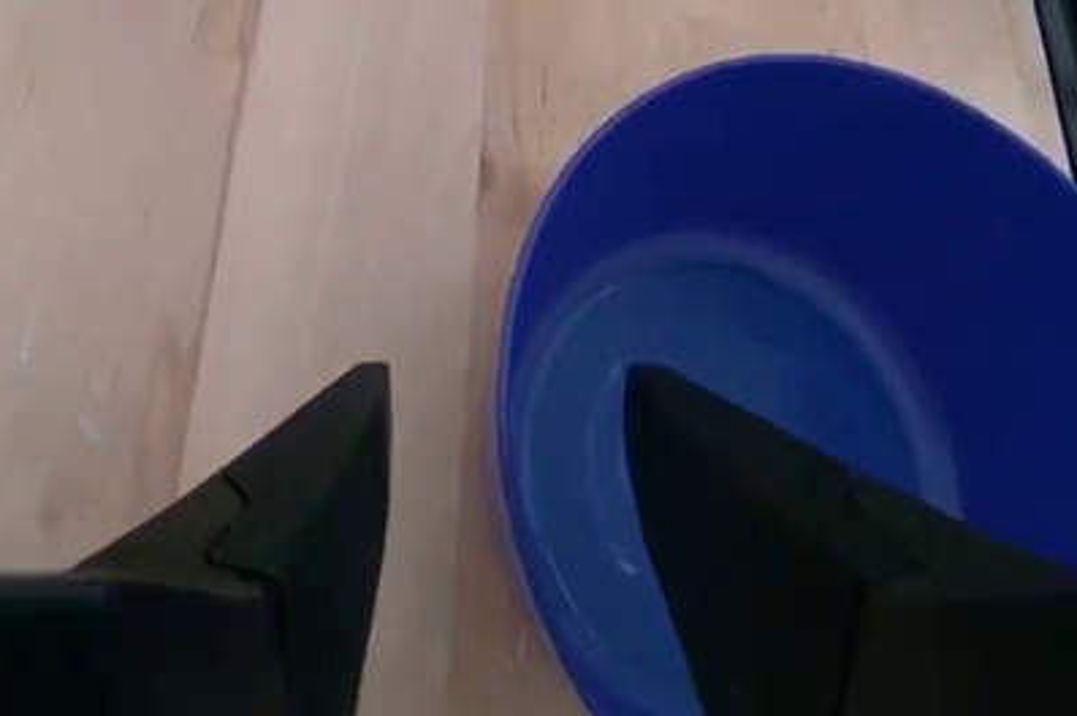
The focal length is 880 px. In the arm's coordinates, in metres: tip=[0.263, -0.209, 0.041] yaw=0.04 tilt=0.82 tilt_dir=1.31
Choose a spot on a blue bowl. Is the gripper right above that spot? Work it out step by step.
Blue bowl: pixel (809, 240)
Going straight down, the gripper lands at: (403, 484)
Gap right in the image: about 0.083 m
Gap up in the image: about 0.051 m
Image right, in the arm's axes = (cos(yaw), sin(yaw)) = (cos(0.04), sin(0.04)) = (0.999, 0.040)
Image up, in the arm's axes = (-sin(yaw), cos(yaw)) = (-0.040, 0.999)
Move = gap right * image right + gap up * image up = 0.083 * (0.999, 0.040) + 0.051 * (-0.040, 0.999) = (0.081, 0.054) m
Target = tip + move = (0.263, -0.209) + (0.081, 0.054) = (0.344, -0.155) m
Distance to move = sqrt(0.081^2 + 0.054^2) = 0.097 m
Lined up (within 0.02 m)? 0.097 >= 0.02, so no
